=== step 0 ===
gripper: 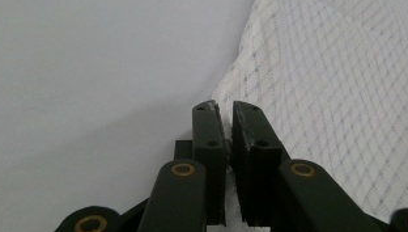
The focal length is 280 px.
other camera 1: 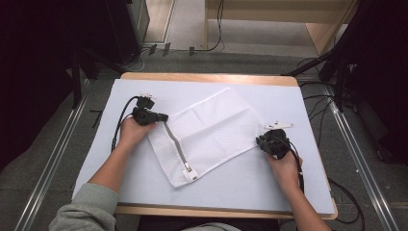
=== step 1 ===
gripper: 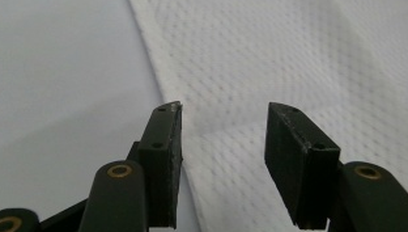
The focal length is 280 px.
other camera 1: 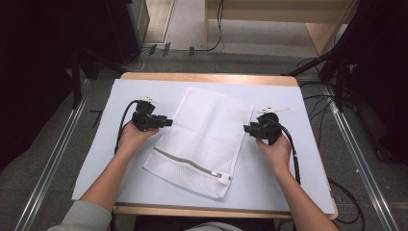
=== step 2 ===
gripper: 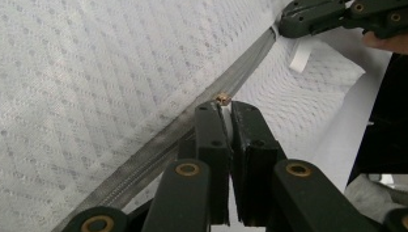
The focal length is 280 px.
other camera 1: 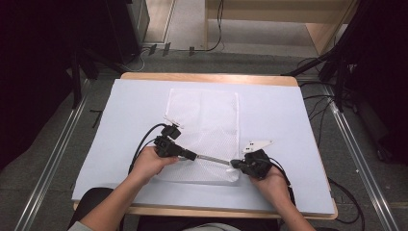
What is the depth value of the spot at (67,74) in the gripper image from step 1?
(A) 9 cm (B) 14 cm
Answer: B
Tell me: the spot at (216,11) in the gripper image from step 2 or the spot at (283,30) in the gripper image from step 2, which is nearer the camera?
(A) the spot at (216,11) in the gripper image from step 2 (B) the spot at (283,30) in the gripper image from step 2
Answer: A
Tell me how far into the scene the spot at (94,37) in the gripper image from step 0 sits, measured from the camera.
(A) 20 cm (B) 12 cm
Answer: B
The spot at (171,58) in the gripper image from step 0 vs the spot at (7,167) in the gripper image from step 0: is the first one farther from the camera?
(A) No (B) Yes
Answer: B
